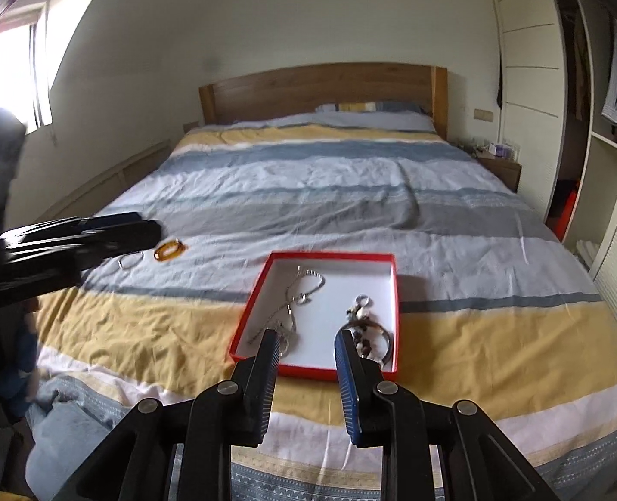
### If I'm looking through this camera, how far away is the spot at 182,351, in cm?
32.5 centimetres

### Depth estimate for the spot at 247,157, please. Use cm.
118.1 centimetres

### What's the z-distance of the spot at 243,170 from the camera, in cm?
100.4 centimetres

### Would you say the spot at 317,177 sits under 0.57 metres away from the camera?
no

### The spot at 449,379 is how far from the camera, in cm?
26.1 centimetres

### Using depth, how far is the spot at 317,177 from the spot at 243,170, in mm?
345 millimetres

